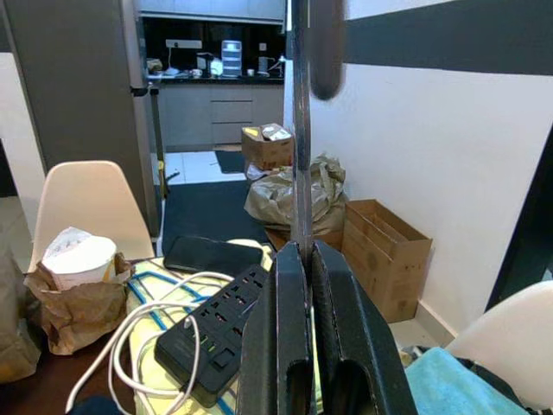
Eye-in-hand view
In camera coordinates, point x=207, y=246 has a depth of 65 centimetres.
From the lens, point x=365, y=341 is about 7 centimetres away.
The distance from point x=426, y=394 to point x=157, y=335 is 39 centimetres.
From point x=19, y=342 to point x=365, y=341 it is 50 centimetres.
